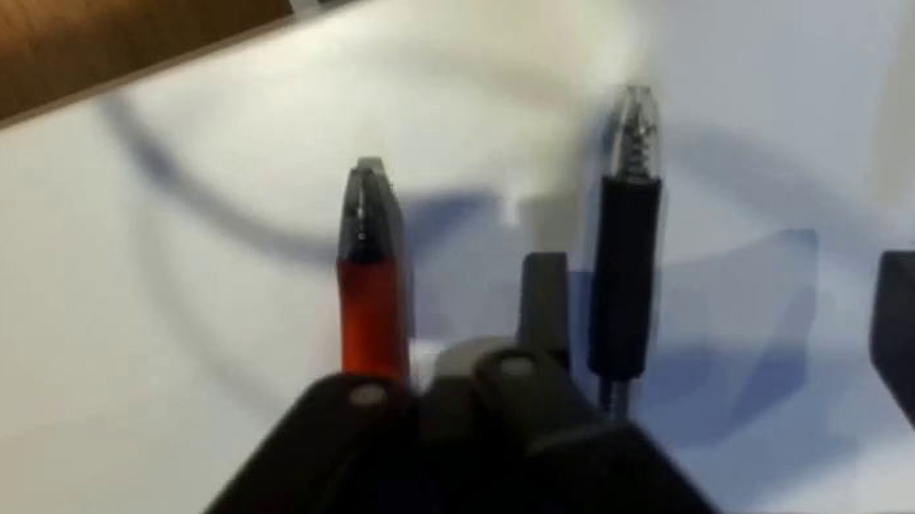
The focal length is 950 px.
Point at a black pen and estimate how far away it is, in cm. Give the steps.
Pixel: (626, 266)
Edge pixels: (595, 247), (657, 253)
Apparent span = √((657 - 595)² + (253 - 247)²) = 62 px
Actual span ≈ 1.1 cm
Depth = focal length × actual span / apparent span = 950 × 1.1 / 62 = 16.9 cm
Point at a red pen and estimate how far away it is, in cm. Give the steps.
Pixel: (374, 318)
Edge pixels: (338, 275), (407, 272)
Apparent span = √((407 - 338)² + (275 - 272)²) = 69 px
Actual span ≈ 1.2 cm
Depth = focal length × actual span / apparent span = 950 × 1.2 / 69 = 16.5 cm
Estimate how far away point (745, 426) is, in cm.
19.3
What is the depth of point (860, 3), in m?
0.170
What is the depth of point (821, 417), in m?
0.194
